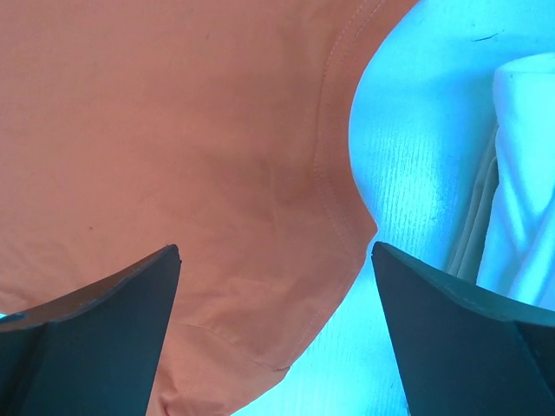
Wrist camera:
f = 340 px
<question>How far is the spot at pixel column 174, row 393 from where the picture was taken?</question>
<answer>That's 29.6 cm.</answer>
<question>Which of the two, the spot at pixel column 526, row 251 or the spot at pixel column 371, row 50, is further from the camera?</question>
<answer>The spot at pixel column 371, row 50 is the farther one.</answer>
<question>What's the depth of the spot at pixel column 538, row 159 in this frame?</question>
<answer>Estimated at 15.8 cm.</answer>
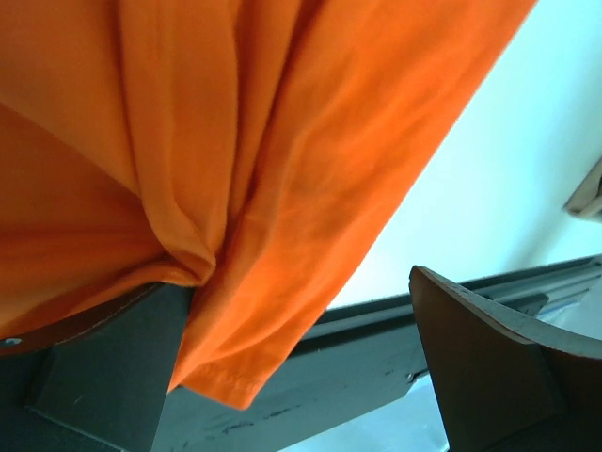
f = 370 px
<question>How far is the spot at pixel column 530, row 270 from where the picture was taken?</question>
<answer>That's 38.5 cm.</answer>
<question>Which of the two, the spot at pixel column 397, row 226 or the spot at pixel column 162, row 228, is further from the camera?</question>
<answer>The spot at pixel column 397, row 226 is the farther one.</answer>
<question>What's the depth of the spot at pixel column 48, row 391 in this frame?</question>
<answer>Estimated at 6.8 cm.</answer>
